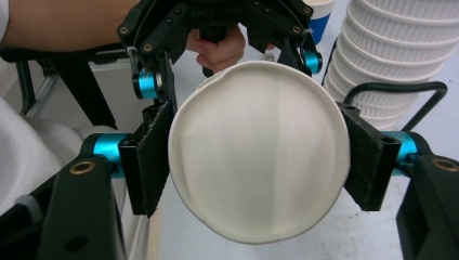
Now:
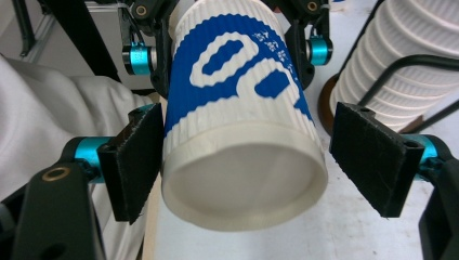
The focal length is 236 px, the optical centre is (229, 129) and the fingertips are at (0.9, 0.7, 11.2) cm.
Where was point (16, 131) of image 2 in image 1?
[26, 176]
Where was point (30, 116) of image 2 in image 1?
[40, 161]
